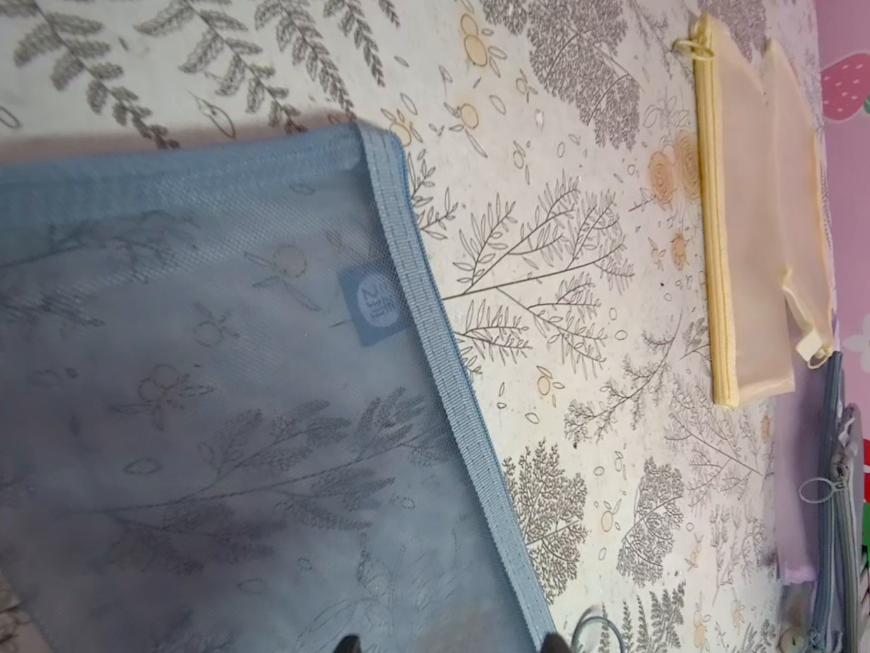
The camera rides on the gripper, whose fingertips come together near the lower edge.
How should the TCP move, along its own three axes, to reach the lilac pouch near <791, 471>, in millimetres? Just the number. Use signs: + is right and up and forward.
(269, -143, 247)
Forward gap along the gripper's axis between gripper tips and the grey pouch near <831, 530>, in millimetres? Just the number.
215
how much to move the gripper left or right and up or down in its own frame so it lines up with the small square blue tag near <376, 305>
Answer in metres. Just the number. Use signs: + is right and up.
(-0.025, 0.044)
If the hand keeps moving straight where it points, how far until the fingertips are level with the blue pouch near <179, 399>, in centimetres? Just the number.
3.2
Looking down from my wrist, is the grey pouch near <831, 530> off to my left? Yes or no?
No.
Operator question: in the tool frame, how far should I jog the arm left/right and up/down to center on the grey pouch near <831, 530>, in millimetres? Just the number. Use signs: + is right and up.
(290, -171)
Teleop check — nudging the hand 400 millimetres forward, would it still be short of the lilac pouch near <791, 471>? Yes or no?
No.
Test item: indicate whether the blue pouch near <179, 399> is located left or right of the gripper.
left
